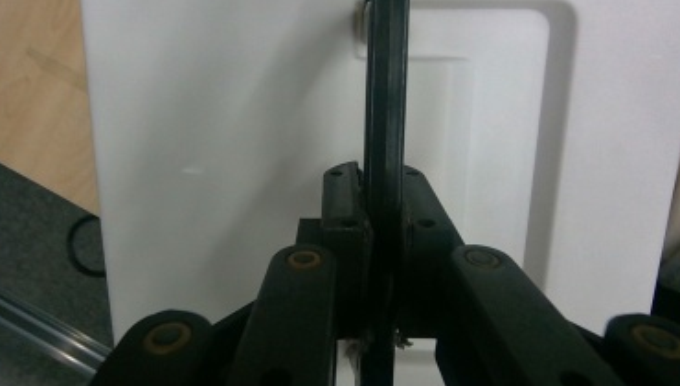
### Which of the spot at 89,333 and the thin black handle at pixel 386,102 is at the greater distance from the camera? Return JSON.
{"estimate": "spot at 89,333"}

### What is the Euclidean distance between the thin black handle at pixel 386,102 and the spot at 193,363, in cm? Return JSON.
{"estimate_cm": 5.7}

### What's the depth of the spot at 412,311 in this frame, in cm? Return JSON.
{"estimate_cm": 8.2}

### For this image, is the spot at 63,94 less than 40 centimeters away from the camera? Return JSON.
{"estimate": true}

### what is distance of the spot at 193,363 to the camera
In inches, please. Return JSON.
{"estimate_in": 2.1}

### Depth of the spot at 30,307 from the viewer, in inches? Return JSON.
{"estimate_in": 47.2}

